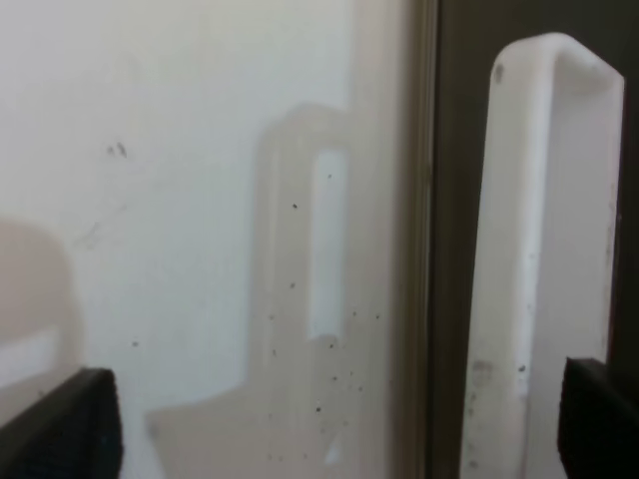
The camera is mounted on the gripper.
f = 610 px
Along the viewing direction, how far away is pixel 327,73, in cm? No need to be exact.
16 centimeters.
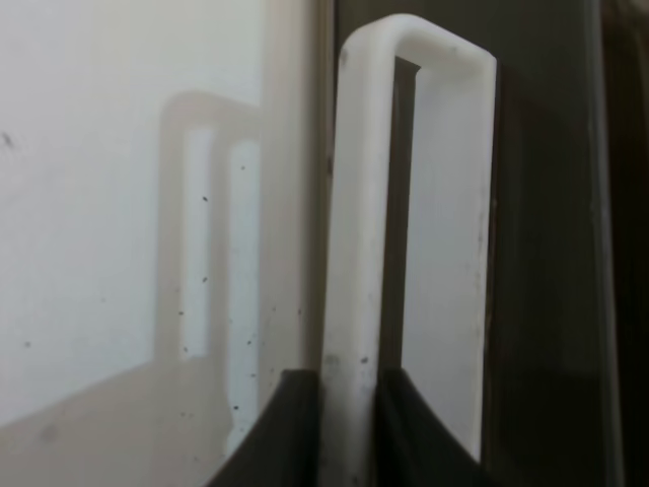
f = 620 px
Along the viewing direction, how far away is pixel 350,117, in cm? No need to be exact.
11 centimeters.
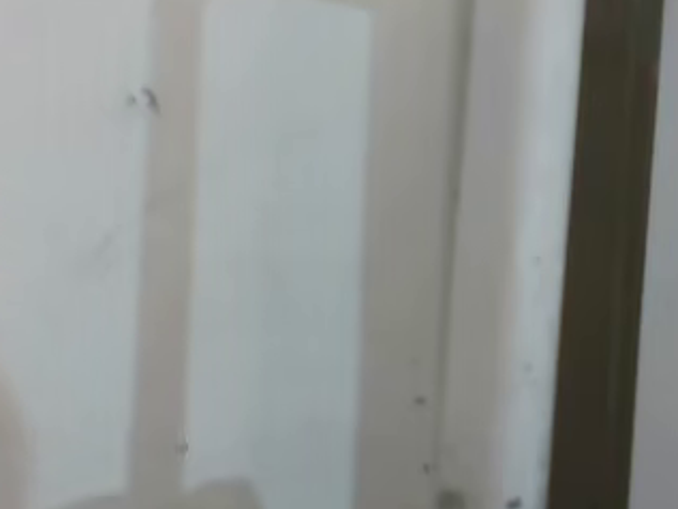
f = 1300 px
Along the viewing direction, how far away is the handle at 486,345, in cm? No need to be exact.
11 centimeters.
